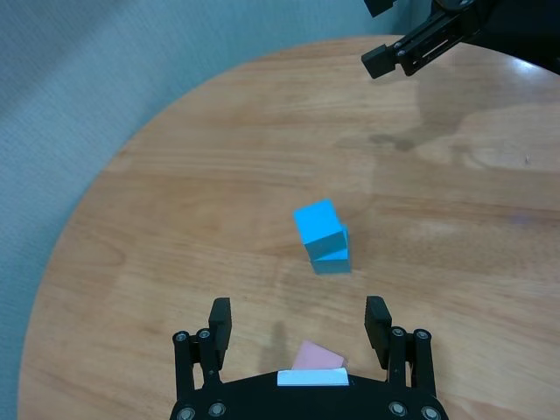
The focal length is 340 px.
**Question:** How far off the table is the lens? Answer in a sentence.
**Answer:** It's 28.2 centimetres up.

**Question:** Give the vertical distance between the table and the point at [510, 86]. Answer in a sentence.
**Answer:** It's 0.0 centimetres up.

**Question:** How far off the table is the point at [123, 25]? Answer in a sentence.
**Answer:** Its height is 10.1 centimetres.

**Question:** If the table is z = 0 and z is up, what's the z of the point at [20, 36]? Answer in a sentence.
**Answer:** It's 15.8 centimetres up.

